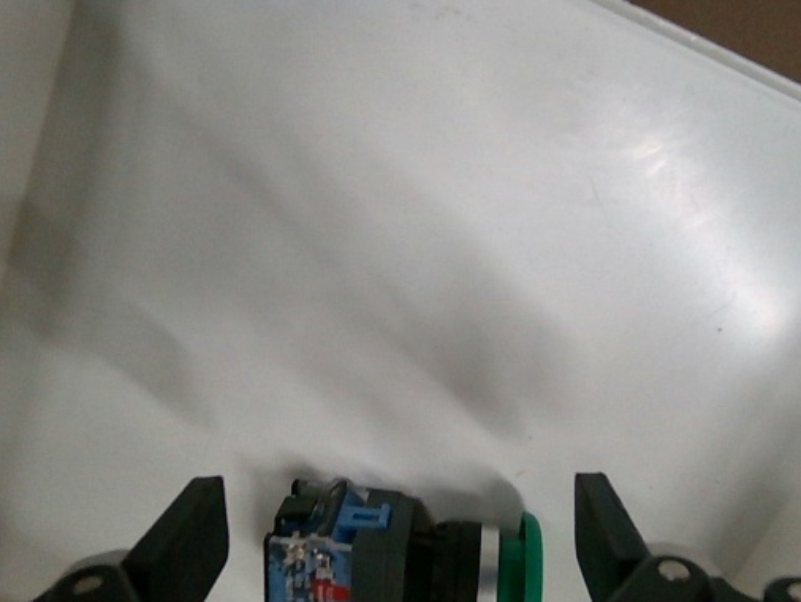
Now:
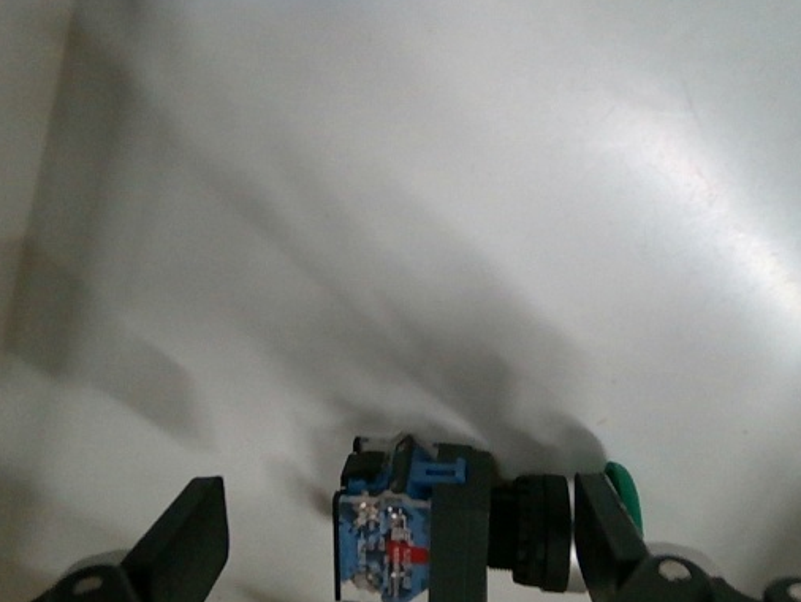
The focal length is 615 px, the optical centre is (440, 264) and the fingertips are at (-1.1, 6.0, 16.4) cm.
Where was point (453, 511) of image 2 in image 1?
[372, 555]
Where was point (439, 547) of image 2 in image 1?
[358, 587]
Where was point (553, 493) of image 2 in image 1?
[466, 540]
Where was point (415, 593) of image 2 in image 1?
out of view
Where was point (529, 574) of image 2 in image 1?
out of view
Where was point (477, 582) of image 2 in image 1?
out of view
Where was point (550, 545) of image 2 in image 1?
[459, 589]
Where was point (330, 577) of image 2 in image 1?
out of view
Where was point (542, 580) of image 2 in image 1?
out of view
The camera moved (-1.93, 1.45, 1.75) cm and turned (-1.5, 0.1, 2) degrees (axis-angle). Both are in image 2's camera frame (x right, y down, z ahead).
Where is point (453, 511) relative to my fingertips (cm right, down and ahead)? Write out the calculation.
Same point in image 1: (372, 555)
Lens distortion: small
Corrected for the turn = (372, 555) rotated by (1.5, -0.1, -2) degrees = (382, 538)
Shift in x = 382 - 453 = -71 px
Pixels from centre = 382 - 440 = -58 px
Depth = (focal length * move right - pixels from centre * move ahead) / shift = (615 * (-1.93) - (-58) * 1.75) / (-71) = (-1186.95 - (-101.5)) / (-71) = -1085.45 / (-71) = 15.3 cm
Right of the camera = (x - centre x) * depth / focal length = (453 - 440) * 15.3 / 615 = 0.3 cm
Down from the camera = (y - centre y) * depth / focal length = (511 - 264) * 15.3 / 615 = 6.1 cm
From the fingertips = (right, down, depth) - fingertips = (0.3, 6.1, 15.3) - (-1.1, 6.0, 16.4) = (1.4, 0.1, -1.1) cm
Between the fingers? yes
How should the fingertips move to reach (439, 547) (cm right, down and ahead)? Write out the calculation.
Same point in image 1: (358, 587)
Lens distortion: small
Corrected for the turn = (358, 587) rotated by (1.5, -0.1, -2) degrees = (369, 569)
Shift in x = 369 - 439 = -70 px
Pixels from centre = 369 - 440 = -71 px
Depth = (focal length * move right - pixels from centre * move ahead) / shift = (615 * (-1.93) - (-71) * 1.75) / (-70) = (-1186.95 - (-124.25)) / (-70) = -1062.7 / (-70) = 15.2 cm
Right of the camera = (x - centre x) * depth / focal length = (439 - 440) * 15.2 / 615 = 0.0 cm
Down from the camera = (y - centre y) * depth / focal length = (547 - 264) * 15.2 / 615 = 7.0 cm
From the fingertips = (right, down, depth) - fingertips = (0.0, 7.0, 15.2) - (-1.1, 6.0, 16.4) = (1.1, 1.0, -1.2) cm
Between the fingers? maybe
